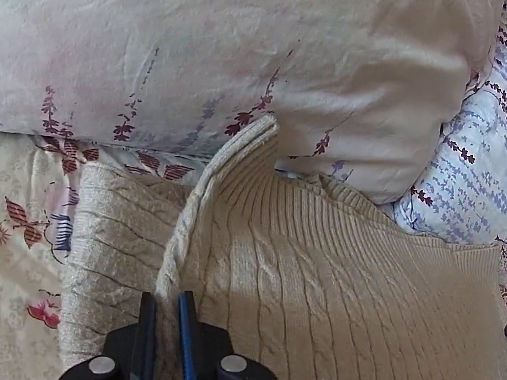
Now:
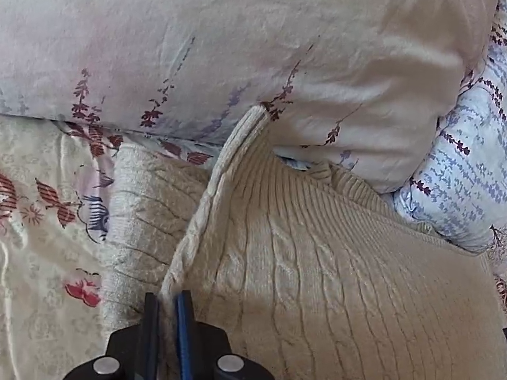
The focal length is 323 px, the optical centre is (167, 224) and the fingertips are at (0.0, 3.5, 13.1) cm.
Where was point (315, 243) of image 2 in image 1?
[296, 252]
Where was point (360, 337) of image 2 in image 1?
[341, 348]
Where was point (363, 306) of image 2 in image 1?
[347, 316]
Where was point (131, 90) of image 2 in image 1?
[99, 106]
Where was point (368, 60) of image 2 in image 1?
[358, 65]
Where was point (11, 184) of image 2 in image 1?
out of view
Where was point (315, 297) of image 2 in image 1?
[299, 302]
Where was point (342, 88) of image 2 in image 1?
[330, 96]
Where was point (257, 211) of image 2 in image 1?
[239, 216]
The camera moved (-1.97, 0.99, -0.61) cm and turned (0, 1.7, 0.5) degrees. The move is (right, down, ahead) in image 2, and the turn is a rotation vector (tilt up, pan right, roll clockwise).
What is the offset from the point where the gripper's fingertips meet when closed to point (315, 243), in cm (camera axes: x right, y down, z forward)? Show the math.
Same point in image 1: (296, 252)
Lens distortion: too large to triangulate
Estimated depth ≈ 17.9 cm
Right of the camera ≈ 8.9 cm
Down from the camera ≈ 1.2 cm
From the fingertips = (right, down, depth) − fingertips = (8.9, 1.2, 17.9) − (0.0, 3.5, 13.1) = (8.9, -2.3, 4.8) cm
Would the fingertips close on that exact spot? no
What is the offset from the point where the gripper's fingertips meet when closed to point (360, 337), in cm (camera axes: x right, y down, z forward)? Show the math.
Same point in image 1: (341, 348)
Lens distortion: too large to triangulate
Estimated depth ≈ 13.8 cm
Right of the camera ≈ 10.0 cm
Down from the camera ≈ 5.9 cm
From the fingertips = (right, down, depth) − fingertips = (10.0, 5.9, 13.8) − (0.0, 3.5, 13.1) = (10.0, 2.4, 0.7) cm
Would the fingertips close on that exact spot? no
